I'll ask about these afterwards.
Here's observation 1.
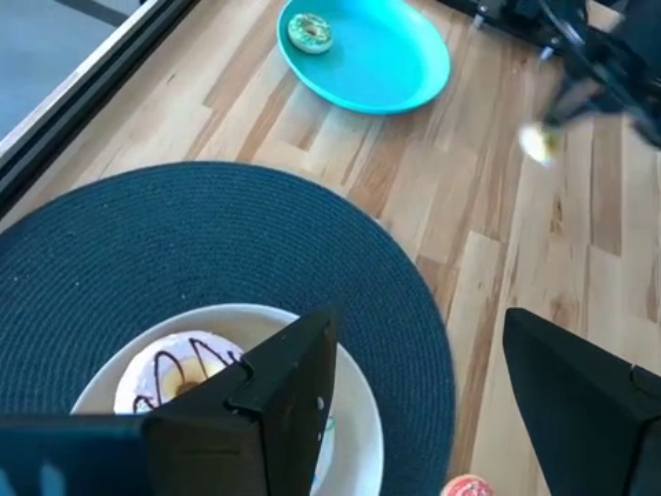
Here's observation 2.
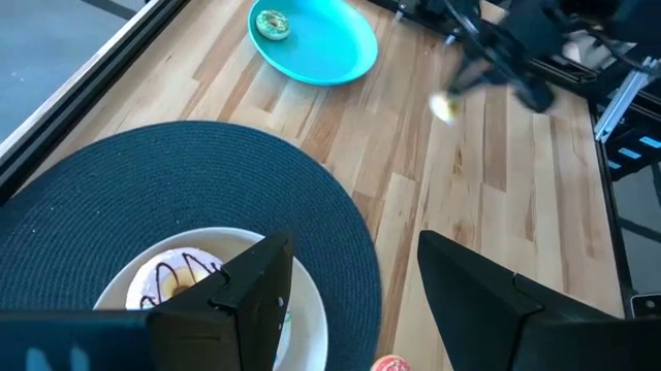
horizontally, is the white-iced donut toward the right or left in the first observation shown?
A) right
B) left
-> B
